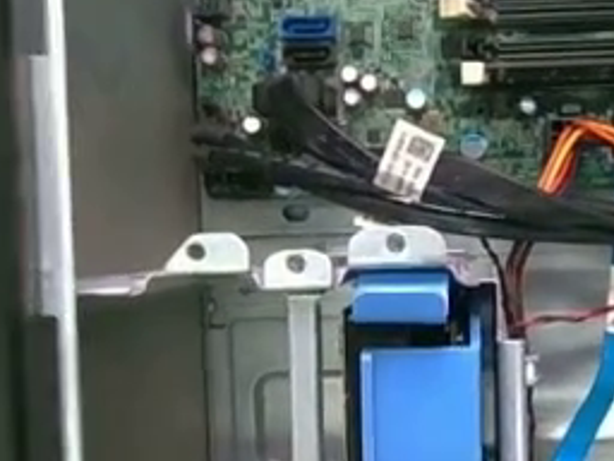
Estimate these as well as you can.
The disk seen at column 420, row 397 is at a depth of 167 mm.
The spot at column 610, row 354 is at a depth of 248 mm.
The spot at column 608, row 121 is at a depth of 286 mm.
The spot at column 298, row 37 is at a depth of 306 mm.
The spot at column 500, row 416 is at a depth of 177 mm.
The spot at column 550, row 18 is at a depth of 291 mm.
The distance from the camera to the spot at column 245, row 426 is 330 mm.
